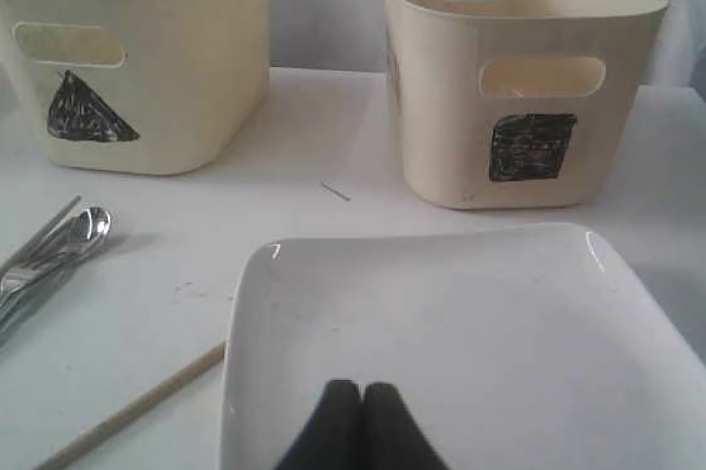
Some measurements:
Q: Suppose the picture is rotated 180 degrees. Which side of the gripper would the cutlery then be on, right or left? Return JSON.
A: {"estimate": "right"}
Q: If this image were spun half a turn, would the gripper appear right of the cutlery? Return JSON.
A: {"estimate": "no"}
